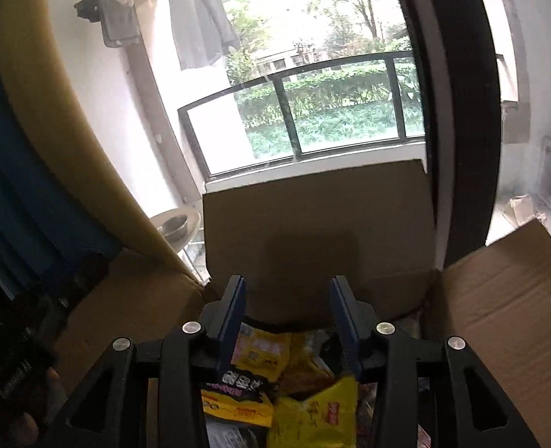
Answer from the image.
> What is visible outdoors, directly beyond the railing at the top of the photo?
A green hedge.
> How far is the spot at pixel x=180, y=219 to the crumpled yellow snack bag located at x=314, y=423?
The distance is about 92.7 cm.
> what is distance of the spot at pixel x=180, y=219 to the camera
The camera is 95.3 cm from the spot at pixel x=180, y=219.
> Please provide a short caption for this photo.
Gripper above an open cardboard box of packets
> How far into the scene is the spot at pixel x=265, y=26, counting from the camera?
About 121.1 cm from the camera.
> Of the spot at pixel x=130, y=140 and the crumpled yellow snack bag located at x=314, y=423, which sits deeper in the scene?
The spot at pixel x=130, y=140 is farther.
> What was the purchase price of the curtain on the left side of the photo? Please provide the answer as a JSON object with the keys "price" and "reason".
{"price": null, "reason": "The purchase price cannot be determined from the photo."}
